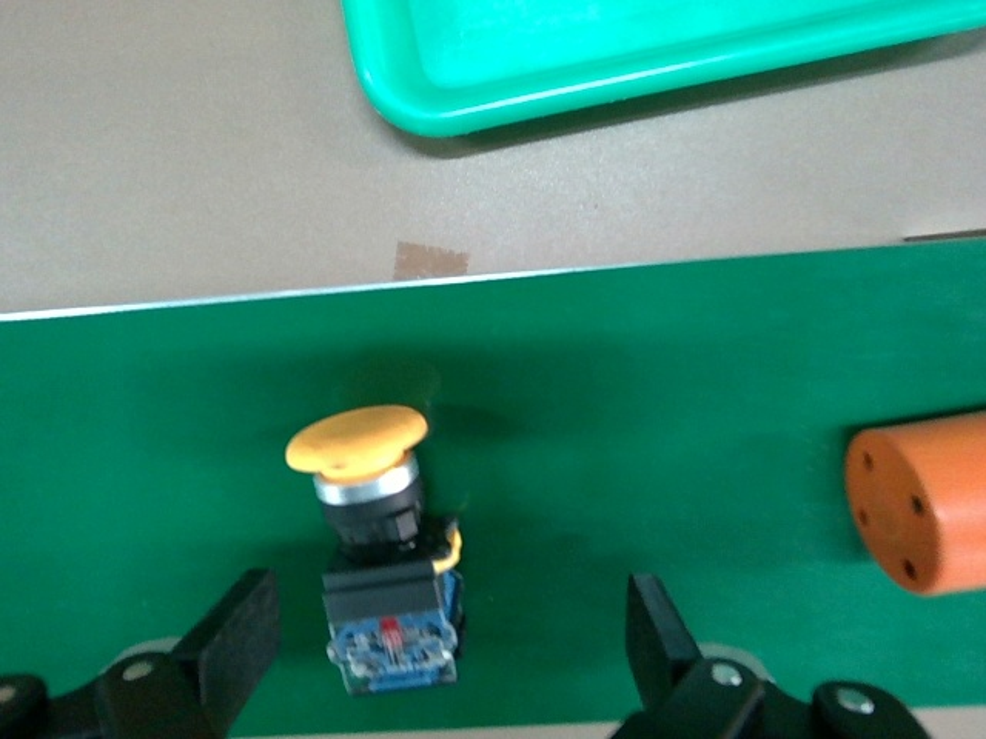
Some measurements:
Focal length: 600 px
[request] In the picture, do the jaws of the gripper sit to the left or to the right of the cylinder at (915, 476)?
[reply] Left.
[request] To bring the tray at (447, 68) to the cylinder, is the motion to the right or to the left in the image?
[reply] Right.
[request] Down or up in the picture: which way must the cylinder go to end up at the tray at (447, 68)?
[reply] Up.
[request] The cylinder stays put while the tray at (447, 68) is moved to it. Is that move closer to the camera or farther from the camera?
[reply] Closer.
